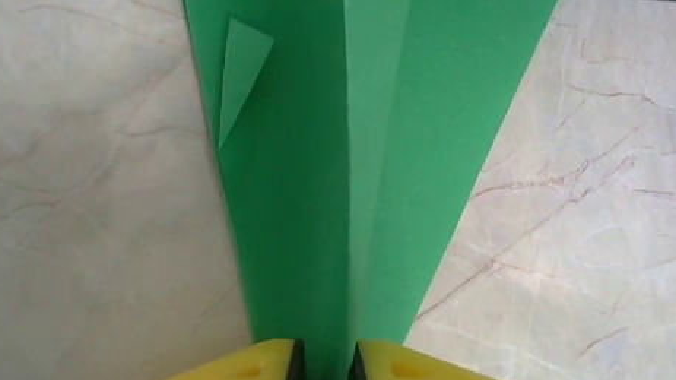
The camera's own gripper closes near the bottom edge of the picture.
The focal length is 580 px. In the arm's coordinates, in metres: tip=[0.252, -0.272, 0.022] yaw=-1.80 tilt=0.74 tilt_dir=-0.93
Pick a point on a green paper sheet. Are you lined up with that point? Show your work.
Green paper sheet: at (370, 114)
Going straight down, the gripper lands at: (326, 369)
Offset right in the picture ≈ 0.009 m
Offset up in the picture ≈ 0.042 m
Picture right, in the arm's axes = (cos(yaw), sin(yaw)) = (cos(-1.80), sin(-1.80)) = (-0.227, -0.974)
Picture up, in the arm's axes = (-sin(yaw), cos(yaw)) = (0.974, -0.227)
Move = offset right × picture right + offset up × picture up = 0.009 × (-0.227, -0.974) + 0.042 × (0.974, -0.227) = (0.039, -0.018) m
Goal = tip + move = (0.252, -0.272) + (0.039, -0.018) = (0.291, -0.290) m
Length of the move = √(0.039² + (-0.018)²) = 0.043 m
Lined up (within 0.02 m)? 0.043 ≥ 0.02, so no
